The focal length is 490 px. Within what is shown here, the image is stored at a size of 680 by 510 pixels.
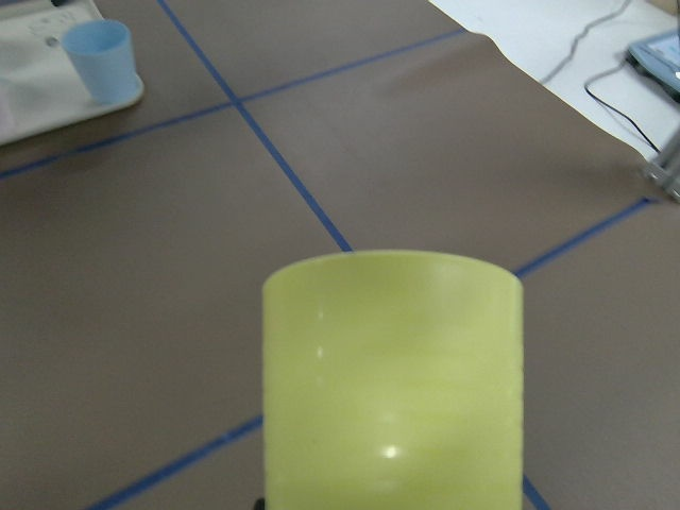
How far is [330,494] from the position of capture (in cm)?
13.1

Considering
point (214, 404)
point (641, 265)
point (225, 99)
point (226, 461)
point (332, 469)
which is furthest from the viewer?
point (225, 99)

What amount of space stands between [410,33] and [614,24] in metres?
0.549

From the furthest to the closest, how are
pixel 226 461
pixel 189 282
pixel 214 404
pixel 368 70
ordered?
pixel 368 70 → pixel 189 282 → pixel 214 404 → pixel 226 461

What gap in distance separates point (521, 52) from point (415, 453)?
982mm

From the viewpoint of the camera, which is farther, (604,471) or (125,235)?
(125,235)

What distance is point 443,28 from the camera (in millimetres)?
785

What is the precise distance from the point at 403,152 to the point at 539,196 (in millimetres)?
168

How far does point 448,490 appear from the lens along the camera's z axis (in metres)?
0.129

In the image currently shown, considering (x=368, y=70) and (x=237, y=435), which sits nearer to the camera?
(x=237, y=435)

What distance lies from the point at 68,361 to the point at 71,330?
3.0 centimetres

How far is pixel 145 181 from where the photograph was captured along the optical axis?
1.836 ft

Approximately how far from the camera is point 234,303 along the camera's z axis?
0.472 meters

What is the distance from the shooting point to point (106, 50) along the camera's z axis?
0.573 meters

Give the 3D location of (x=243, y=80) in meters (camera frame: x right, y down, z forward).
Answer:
(-0.135, -0.239, 0.679)

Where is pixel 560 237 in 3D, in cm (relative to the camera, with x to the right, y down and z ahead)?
(24.1, -1.7, 54.0)

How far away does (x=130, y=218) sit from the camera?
0.526 metres

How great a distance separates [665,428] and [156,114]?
646 mm

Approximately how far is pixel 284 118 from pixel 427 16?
0.349 meters

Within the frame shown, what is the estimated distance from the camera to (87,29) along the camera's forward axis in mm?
610

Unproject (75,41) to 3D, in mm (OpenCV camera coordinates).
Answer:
(-326, -260, 602)

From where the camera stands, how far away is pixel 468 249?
1.717 feet
